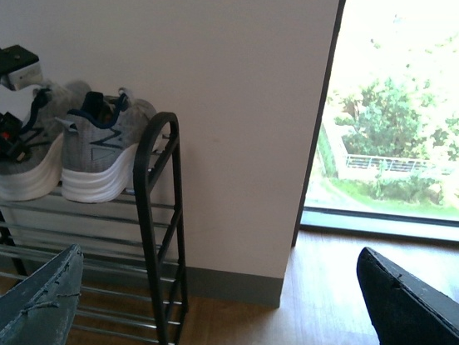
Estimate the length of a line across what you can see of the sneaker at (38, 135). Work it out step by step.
True size ≈ 15.4 cm
Edges: (17, 200), (56, 84)
Apparent size = √((56 - 17)² + (200 - 84)²) = 122 px
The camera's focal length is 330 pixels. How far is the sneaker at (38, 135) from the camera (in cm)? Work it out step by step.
Distance = focal length · true size / apparent size = 330 · 15.4 / 122 = 41.7 cm
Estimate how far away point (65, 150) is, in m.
0.41
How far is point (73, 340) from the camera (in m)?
0.82
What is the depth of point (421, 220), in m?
1.19
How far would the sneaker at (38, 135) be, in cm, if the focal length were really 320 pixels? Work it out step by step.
Distance = focal length · true size / apparent size = 320 · 15.4 / 122 = 40.4 cm
